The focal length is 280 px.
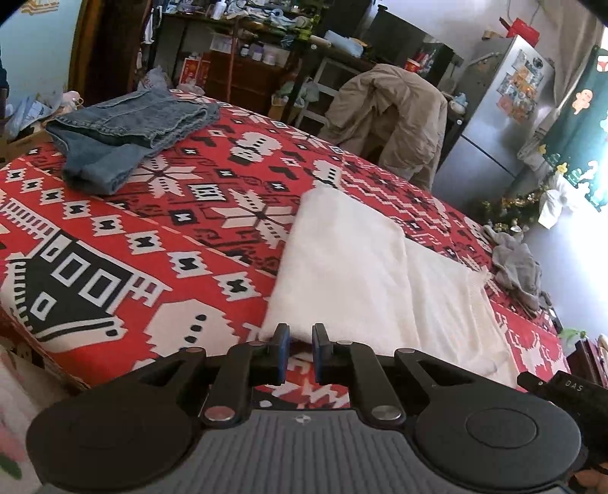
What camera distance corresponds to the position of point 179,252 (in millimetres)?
219

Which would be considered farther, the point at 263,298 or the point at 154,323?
the point at 263,298

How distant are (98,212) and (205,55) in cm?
188.9

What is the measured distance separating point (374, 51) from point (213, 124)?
1.546 m

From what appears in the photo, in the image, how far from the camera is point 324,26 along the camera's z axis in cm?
118.3

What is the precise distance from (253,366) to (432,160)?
4.090ft

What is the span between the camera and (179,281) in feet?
0.659

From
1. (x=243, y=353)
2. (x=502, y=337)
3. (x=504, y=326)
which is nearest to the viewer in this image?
(x=243, y=353)

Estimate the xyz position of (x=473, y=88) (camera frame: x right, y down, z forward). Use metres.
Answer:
(1.045, -1.088, 1.255)

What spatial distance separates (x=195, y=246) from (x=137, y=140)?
16.9 centimetres

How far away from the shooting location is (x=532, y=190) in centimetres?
120.0

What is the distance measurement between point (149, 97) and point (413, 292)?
1.591ft

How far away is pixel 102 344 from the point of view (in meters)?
0.141

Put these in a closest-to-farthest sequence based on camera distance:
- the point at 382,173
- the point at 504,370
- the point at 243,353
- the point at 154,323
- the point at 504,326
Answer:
the point at 243,353 < the point at 154,323 < the point at 504,370 < the point at 504,326 < the point at 382,173

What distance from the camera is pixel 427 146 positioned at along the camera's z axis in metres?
0.966

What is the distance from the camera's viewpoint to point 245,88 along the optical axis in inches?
59.73

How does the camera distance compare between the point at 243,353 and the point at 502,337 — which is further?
the point at 502,337

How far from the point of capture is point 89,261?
17.4cm

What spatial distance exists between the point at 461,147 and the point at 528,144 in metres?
0.428

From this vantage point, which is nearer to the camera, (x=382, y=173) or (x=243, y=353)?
(x=243, y=353)

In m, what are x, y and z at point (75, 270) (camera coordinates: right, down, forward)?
(-0.173, 0.004, 0.163)

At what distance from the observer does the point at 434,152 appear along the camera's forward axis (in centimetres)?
97.9

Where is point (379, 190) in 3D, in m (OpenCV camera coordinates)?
(0.134, -0.131, 0.477)
